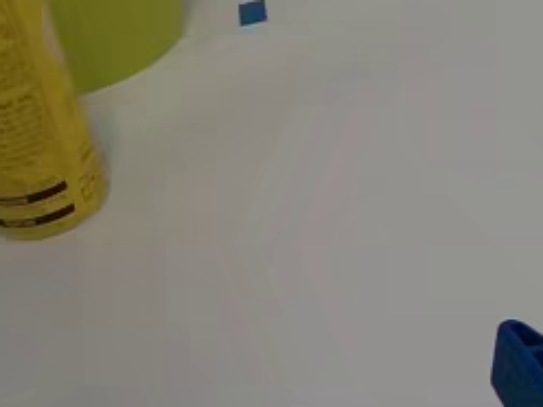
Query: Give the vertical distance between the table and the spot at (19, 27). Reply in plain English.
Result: Its height is 4 inches.
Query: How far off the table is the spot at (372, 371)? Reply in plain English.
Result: It's 0 inches up.
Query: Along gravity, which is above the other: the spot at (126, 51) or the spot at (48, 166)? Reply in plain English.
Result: It's the spot at (48, 166).
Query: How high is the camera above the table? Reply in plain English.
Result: The camera is at 9 inches.
